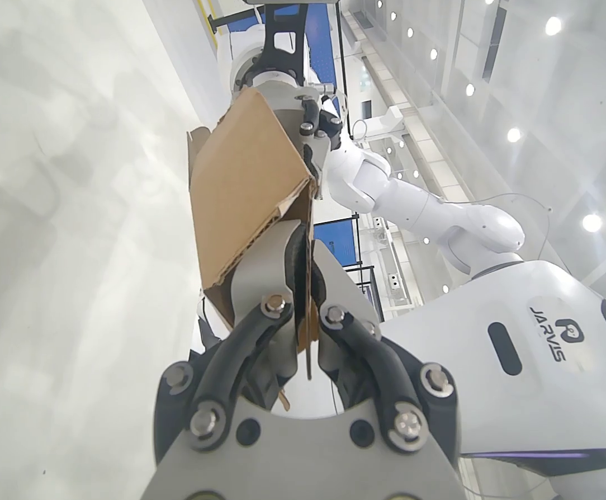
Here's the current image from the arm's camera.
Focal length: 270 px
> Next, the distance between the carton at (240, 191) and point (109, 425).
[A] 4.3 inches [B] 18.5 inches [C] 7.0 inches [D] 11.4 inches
D
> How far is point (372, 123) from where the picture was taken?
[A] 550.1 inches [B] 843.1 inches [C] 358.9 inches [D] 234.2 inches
D
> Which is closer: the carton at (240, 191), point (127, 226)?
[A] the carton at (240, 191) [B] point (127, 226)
A
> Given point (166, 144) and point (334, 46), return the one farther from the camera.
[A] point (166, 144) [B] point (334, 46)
B
